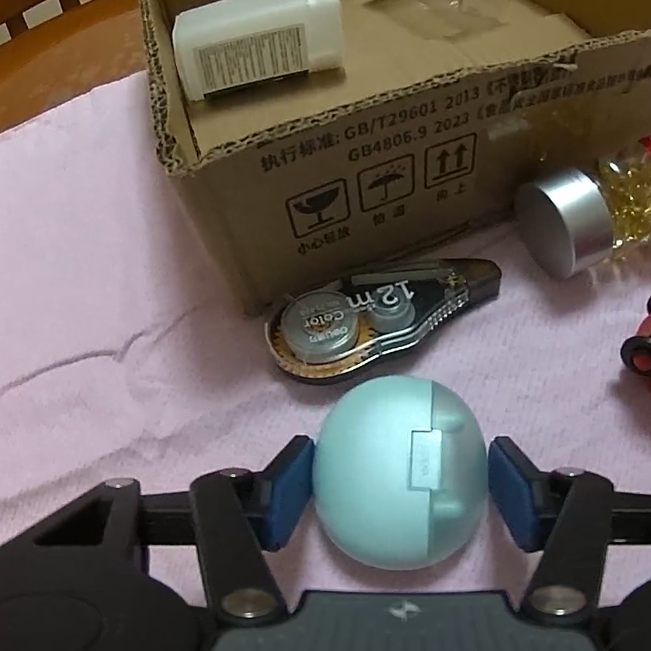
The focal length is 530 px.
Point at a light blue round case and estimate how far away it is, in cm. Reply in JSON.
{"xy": [389, 485], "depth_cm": 12.7}
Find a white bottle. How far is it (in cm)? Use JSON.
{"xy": [255, 41], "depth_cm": 21.1}
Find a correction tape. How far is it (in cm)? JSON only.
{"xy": [368, 316], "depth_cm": 17.6}
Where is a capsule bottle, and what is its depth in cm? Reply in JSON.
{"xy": [627, 196], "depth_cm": 17.4}
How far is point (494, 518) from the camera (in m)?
0.151
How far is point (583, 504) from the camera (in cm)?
8.6
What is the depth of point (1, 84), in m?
0.317
